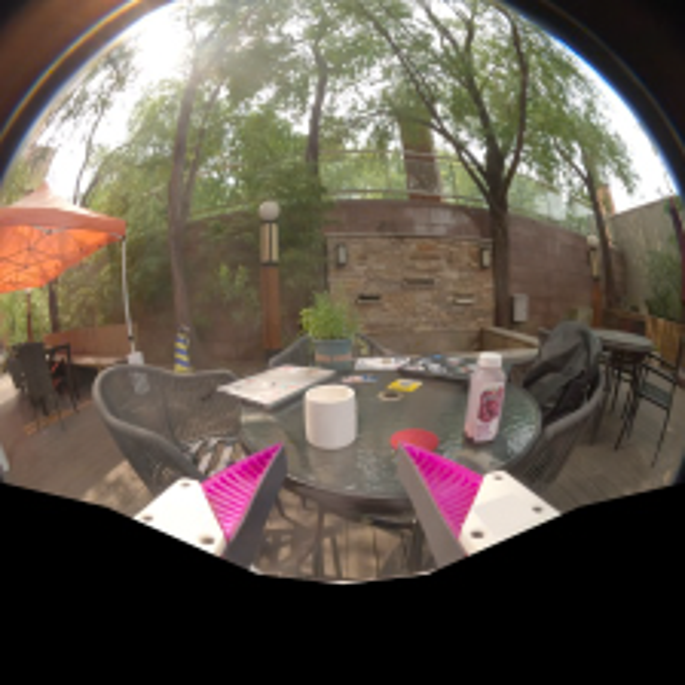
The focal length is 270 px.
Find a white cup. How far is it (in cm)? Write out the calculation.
Pixel: (328, 411)
Opposite edges: (304, 417), (356, 417)
Apparent size = 356 − 304 = 52 px
Physical size ≈ 9.0 cm
Depth = focal length × physical size ÷ apparent size = 270 × 9.0 ÷ 52 = 46.7 cm
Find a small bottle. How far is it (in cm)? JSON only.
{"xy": [487, 389], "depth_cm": 39.3}
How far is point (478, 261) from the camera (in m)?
3.368
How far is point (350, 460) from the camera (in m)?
0.403
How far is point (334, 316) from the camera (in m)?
0.893
